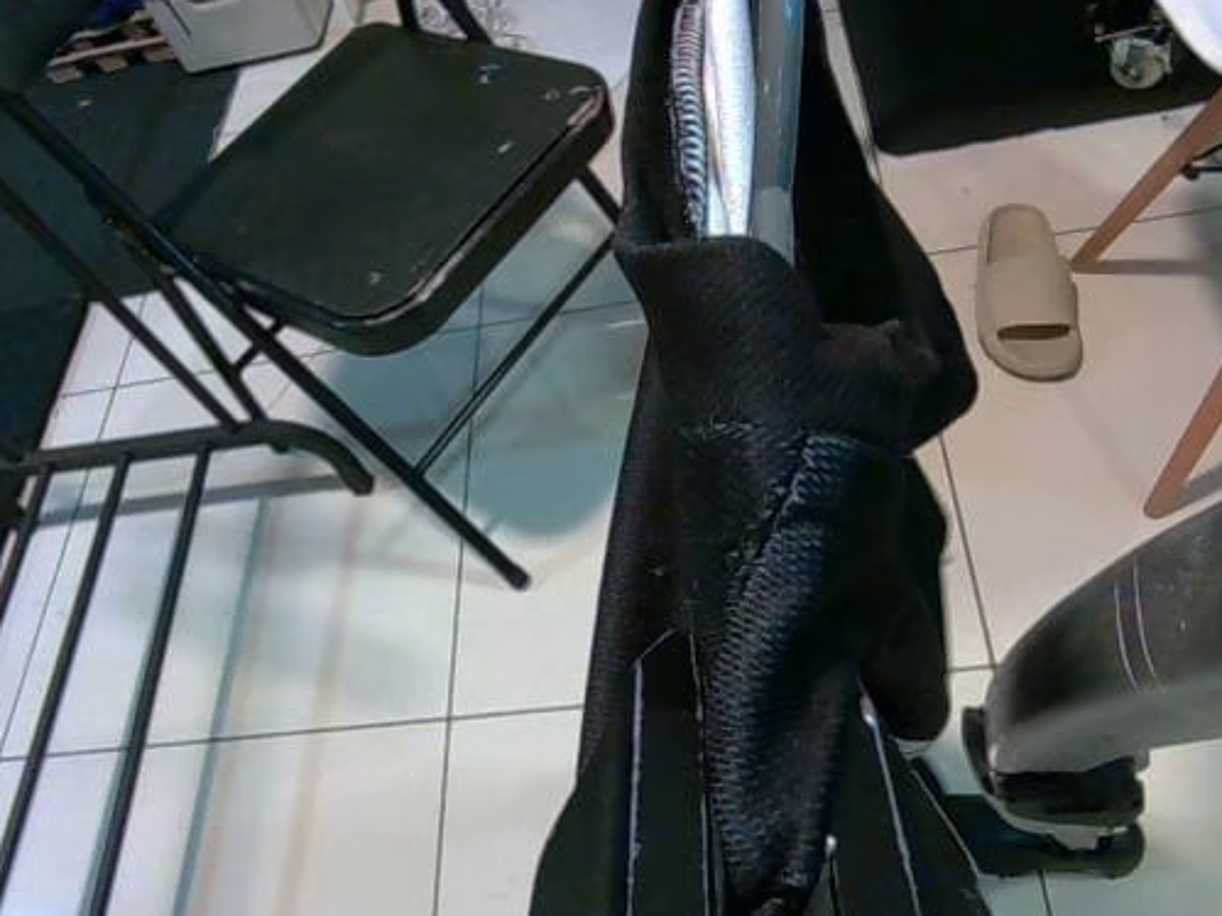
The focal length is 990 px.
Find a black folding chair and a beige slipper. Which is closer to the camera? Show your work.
Black folding chair: pixel (388, 155), depth ≈ 91.9 cm
Beige slipper: pixel (1029, 292), depth ≈ 111.9 cm
Compare the depths: 91.9 < 111.9
Answer: black folding chair
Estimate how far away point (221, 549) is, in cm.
112.8
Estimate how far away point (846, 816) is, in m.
0.072
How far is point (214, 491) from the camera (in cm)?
117.1
